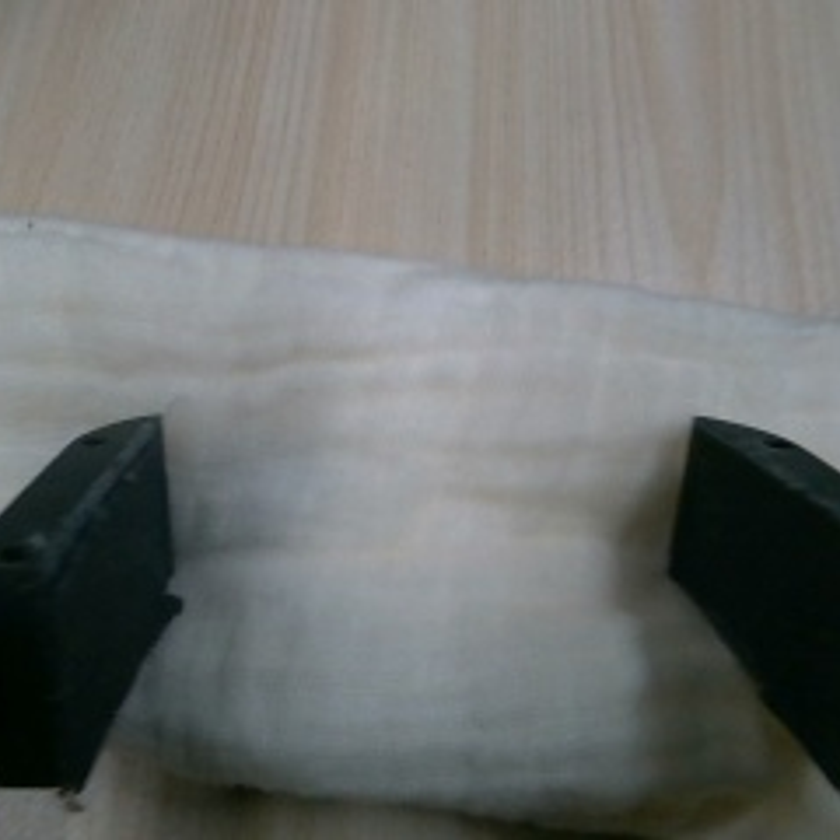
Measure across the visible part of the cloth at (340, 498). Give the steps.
True size ≈ 8.1 cm
Endpoints: (304, 794), (371, 259)
Size in pixels = √((371 − 304)² + (794 − 259)²) = 539 px
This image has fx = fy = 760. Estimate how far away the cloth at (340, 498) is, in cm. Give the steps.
Depth = focal length × true size ÷ size in pixels = 760 × 8.1 ÷ 539 = 11.4 cm
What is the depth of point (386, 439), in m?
0.12
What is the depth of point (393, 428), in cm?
11.6
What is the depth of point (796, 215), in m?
0.14
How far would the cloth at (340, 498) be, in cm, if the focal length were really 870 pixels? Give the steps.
Depth = focal length × true size ÷ size in pixels = 870 × 8.1 ÷ 539 = 13.1 cm
